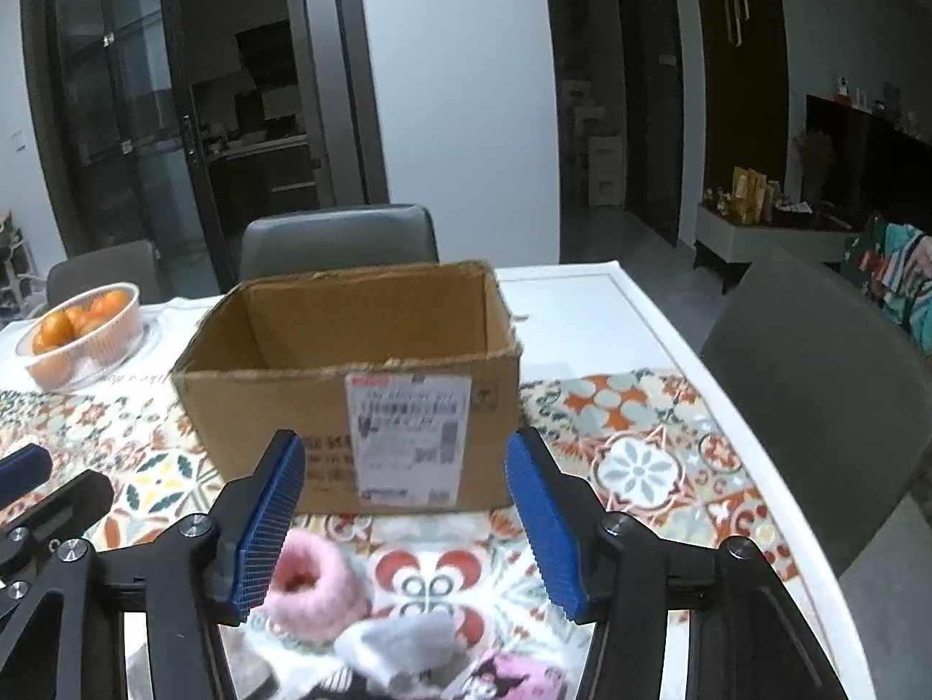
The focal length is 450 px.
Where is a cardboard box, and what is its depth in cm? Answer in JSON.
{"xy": [419, 348], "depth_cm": 41.1}
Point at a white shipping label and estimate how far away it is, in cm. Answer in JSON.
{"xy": [407, 420], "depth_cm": 27.2}
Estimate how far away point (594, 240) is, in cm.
273.5
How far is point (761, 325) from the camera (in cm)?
40.2
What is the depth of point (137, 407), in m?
0.49
